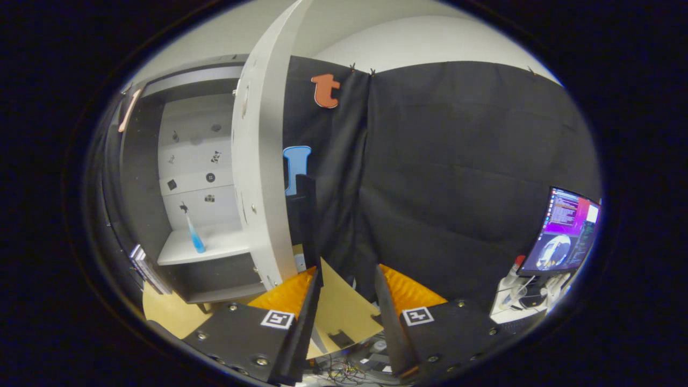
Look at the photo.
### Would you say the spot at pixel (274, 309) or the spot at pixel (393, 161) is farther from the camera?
spot at pixel (393, 161)

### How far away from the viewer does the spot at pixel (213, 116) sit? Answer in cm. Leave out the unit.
45.6

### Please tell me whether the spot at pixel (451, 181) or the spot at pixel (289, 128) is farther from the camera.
spot at pixel (289, 128)

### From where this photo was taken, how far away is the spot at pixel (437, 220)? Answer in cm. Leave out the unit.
71.9

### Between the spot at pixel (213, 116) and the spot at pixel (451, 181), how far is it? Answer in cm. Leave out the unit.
102.0

